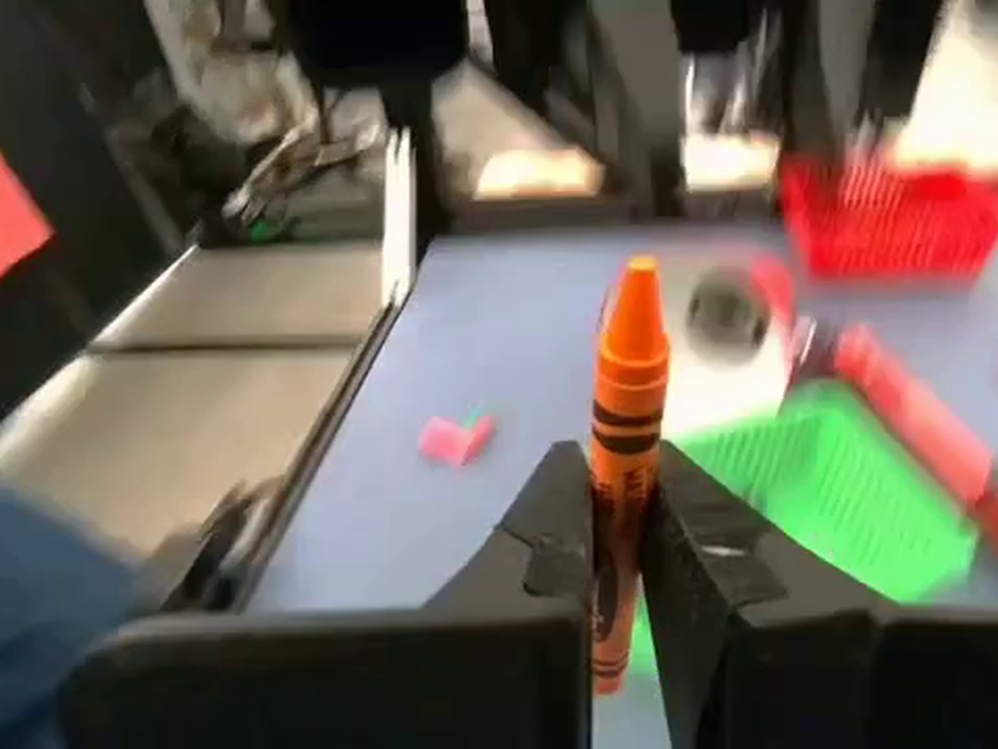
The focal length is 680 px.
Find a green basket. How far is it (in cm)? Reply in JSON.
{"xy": [807, 458], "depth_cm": 37.8}
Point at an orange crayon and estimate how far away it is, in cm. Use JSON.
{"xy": [631, 346], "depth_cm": 7.6}
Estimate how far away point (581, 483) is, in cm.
8.9
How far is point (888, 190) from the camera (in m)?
0.581
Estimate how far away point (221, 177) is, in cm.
70.2
